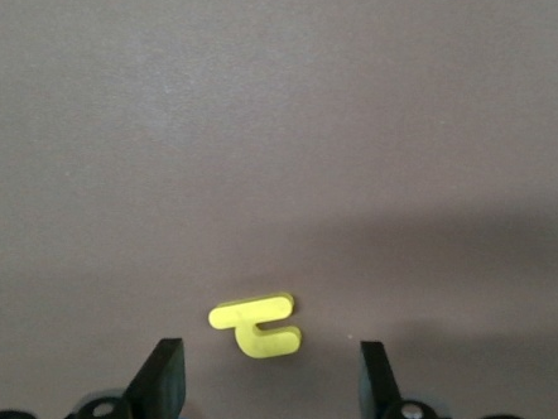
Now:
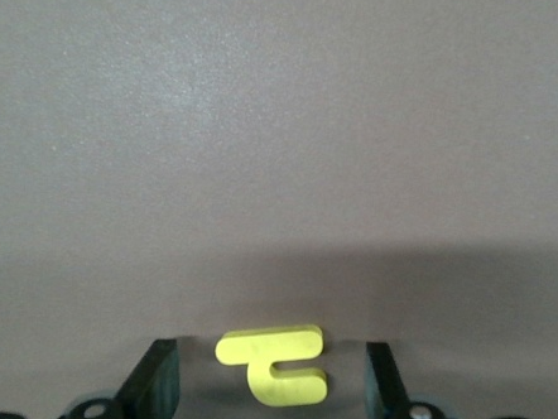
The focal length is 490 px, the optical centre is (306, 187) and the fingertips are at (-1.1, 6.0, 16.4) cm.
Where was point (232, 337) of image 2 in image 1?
[222, 307]
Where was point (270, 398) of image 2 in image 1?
[255, 351]
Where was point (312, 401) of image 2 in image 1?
[288, 352]
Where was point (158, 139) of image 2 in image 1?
[156, 139]
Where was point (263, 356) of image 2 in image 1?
[246, 320]
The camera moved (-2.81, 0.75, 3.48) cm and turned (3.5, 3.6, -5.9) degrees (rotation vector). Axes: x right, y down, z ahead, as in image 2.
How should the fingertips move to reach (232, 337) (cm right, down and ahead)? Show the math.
In image 1: (222, 307)
Lens distortion: small
Corrected for the turn = (222, 307) rotated by (-3.5, -3.6, 5.9) degrees = (174, 330)
Shift in x = 174 - 232 = -58 px
Pixels from centre = 174 - 306 = -132 px
Depth = (focal length × move right - pixels from centre × move ahead) / shift = (490 × (-2.81) - (-132) × 3.48) / (-58) = (-1376.9 - (-459.36)) / (-58) = -917.54 / (-58) = 15.8 cm
Right of the camera = (x - centre x) × depth / focal length = (232 - 306) × 15.8 / 490 = -2.4 cm
Down from the camera = (y - centre y) × depth / focal length = (337 - 187) × 15.8 / 490 = 4.8 cm
From the fingertips = (right, down, depth) - fingertips = (-2.4, 4.8, 15.8) - (-1.1, 6.0, 16.4) = (-1.3, -1.2, -0.6) cm
Is that point where the fingertips would close? maybe
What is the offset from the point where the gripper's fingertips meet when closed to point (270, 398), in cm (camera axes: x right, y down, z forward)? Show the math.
In image 1: (255, 351)
Lens distortion: small
Corrected for the turn = (255, 351) rotated by (-3.5, -3.6, 5.9) degrees = (203, 379)
Shift in x = 203 - 270 = -67 px
Pixels from centre = 203 - 306 = -103 px
Depth = (focal length × move right - pixels from centre × move ahead) / shift = (490 × (-2.81) - (-103) × 3.48) / (-67) = (-1376.9 - (-358.44)) / (-67) = -1018.46 / (-67) = 15.2 cm
Right of the camera = (x - centre x) × depth / focal length = (270 - 306) × 15.2 / 490 = -1.1 cm
Down from the camera = (y - centre y) × depth / focal length = (398 - 187) × 15.2 / 490 = 6.5 cm
From the fingertips = (right, down, depth) - fingertips = (-1.1, 6.5, 15.2) - (-1.1, 6.0, 16.4) = (0.0, 0.5, -1.2) cm
Is that point where the fingertips would close? yes
